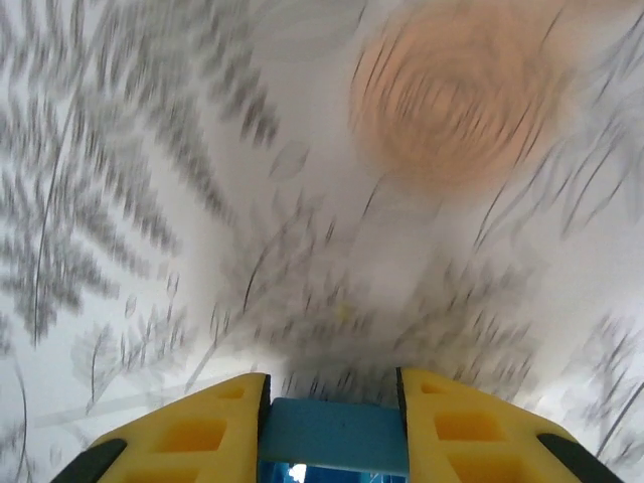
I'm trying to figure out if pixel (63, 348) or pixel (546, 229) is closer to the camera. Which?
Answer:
Pixel (546, 229).
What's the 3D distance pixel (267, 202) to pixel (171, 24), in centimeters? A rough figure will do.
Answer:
5 centimeters.
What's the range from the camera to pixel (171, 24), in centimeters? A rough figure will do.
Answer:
9 centimeters.
